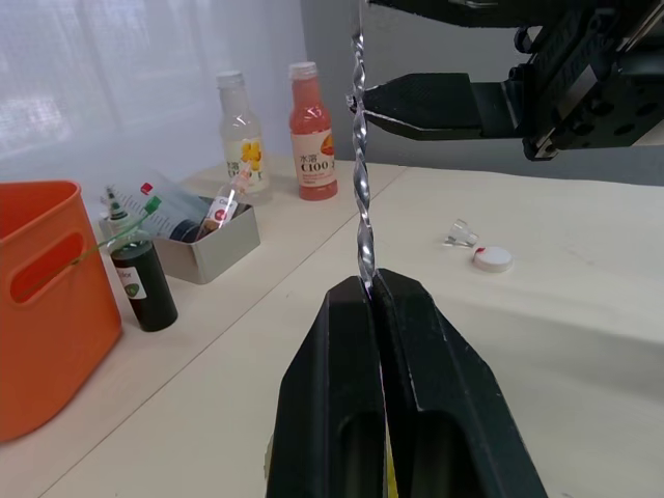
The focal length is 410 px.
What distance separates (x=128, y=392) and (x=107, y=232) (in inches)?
5.85

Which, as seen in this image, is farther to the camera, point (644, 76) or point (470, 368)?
point (644, 76)

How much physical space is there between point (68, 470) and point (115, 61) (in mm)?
699

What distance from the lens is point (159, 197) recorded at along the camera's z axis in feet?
1.632

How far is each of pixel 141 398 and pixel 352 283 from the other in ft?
1.022

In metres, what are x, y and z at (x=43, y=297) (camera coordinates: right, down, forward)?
(-0.209, 0.035, 0.296)

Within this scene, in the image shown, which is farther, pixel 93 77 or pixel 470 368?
pixel 93 77

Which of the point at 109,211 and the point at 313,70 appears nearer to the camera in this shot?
the point at 109,211

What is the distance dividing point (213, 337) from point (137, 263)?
0.315ft

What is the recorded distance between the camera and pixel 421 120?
16.4 centimetres

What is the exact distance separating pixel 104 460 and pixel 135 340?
12.6cm

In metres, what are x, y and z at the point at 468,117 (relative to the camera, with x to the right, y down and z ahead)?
(0.058, -0.055, 0.171)

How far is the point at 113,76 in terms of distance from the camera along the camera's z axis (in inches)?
29.00

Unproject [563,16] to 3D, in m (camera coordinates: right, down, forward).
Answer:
(0.079, -0.079, 0.137)

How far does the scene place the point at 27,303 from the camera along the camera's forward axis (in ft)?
0.931

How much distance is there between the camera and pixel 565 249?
1.442ft

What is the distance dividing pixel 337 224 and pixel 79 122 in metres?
0.506

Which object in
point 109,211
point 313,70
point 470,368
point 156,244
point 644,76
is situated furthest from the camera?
point 313,70

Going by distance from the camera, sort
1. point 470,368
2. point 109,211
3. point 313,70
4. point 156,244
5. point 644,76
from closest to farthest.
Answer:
point 470,368 → point 644,76 → point 109,211 → point 156,244 → point 313,70

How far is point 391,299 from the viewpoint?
0.075 meters

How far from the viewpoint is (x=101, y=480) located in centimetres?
27.0

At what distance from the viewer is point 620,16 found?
12.0 cm

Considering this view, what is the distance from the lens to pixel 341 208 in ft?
1.968
